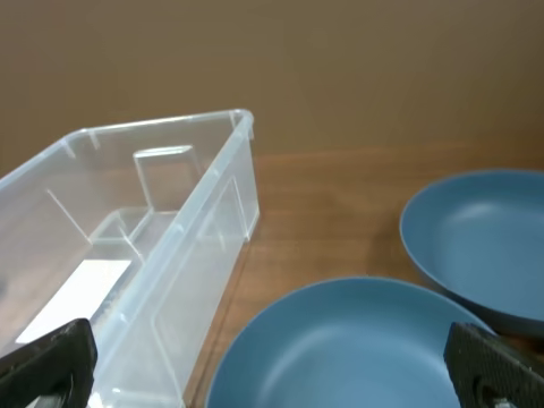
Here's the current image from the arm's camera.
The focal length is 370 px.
Question: depth from camera for the spot at pixel (541, 329)
[mm] Just the number.
Answer: 250

Question: Is the spot at pixel (493, 251) out past 200mm from the camera? Return a boolean.
Answer: True

Question: The spot at pixel (129, 195) — depth? [mm] Just the number.
Answer: 559

Question: From the spot at pixel (265, 244), how far is the spot at pixel (541, 329)? [mm] Just the number.
Answer: 278

